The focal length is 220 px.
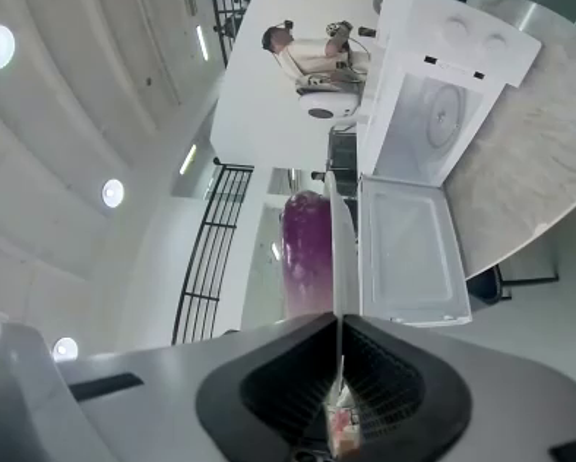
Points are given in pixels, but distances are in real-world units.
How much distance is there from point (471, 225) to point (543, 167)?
21.6cm

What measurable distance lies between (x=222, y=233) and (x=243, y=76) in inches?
116.96

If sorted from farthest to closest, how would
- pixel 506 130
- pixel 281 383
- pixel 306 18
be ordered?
pixel 306 18
pixel 506 130
pixel 281 383

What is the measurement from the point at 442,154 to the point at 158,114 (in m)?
6.820

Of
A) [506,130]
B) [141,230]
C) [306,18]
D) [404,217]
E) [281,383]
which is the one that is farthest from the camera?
[141,230]

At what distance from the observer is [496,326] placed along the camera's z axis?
2.947ft

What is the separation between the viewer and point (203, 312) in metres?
4.178

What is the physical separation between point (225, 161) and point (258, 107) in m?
1.947

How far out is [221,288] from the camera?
4.257 m

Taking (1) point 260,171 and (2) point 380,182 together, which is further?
(1) point 260,171

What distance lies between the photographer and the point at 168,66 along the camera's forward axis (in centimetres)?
474.2

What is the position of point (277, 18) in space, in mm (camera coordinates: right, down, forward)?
(-297, -2549, 2071)

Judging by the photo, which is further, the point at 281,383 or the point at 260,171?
the point at 260,171

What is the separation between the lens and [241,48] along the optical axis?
8.460 ft

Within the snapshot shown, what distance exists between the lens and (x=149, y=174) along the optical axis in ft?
17.151

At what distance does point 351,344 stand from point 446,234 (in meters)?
0.494

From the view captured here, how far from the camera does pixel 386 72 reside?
0.306m

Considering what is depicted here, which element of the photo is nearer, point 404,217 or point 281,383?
point 281,383

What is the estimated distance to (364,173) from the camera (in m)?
0.530

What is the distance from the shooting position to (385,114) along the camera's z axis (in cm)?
37.3

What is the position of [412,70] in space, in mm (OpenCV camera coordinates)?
(199, -277, 280)

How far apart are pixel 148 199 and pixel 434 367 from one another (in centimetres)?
605.2

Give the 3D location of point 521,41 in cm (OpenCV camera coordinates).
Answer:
(33.5, -29.6, 14.3)
